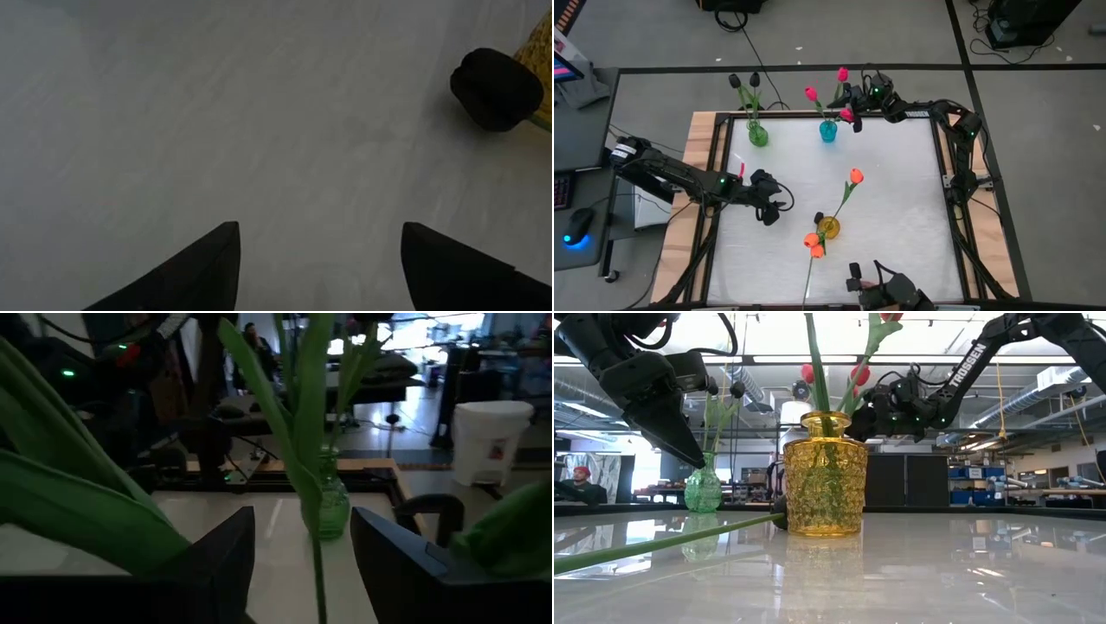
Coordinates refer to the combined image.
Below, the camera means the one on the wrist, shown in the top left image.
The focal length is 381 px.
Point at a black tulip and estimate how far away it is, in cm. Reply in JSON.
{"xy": [496, 88], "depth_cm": 18.6}
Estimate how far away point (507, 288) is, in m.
0.067
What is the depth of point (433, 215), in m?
0.197
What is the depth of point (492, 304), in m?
0.067
